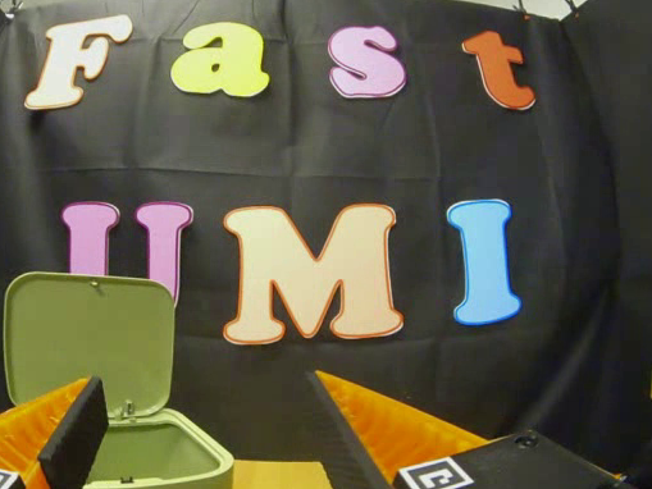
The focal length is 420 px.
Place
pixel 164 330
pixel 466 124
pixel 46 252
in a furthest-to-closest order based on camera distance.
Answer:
pixel 466 124, pixel 46 252, pixel 164 330

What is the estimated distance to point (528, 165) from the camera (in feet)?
2.821

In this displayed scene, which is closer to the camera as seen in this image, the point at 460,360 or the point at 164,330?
the point at 164,330

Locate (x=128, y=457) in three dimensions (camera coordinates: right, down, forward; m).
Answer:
(-0.202, 0.294, 0.380)

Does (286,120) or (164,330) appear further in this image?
(286,120)

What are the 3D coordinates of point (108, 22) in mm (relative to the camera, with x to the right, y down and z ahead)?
(-535, -659, 804)

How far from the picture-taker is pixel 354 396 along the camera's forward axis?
0.459 ft

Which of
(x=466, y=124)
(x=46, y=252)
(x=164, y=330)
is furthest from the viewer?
(x=466, y=124)

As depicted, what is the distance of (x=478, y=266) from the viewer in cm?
79.2

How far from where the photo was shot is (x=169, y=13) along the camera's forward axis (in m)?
0.843

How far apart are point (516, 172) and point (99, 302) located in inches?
33.86

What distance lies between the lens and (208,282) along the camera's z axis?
0.748m

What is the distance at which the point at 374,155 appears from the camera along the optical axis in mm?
829

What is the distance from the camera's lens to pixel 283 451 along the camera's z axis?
0.748 m

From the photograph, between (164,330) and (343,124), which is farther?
(343,124)

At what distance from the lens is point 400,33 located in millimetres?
908

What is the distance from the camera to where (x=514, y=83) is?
908mm

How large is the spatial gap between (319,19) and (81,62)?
2.033 ft

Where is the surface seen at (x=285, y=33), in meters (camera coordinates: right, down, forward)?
(-0.072, -0.576, 0.874)

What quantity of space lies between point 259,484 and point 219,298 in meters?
0.418

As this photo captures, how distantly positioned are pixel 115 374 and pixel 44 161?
2.097 ft

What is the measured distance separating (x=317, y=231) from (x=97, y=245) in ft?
1.444

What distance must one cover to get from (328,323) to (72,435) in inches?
26.83
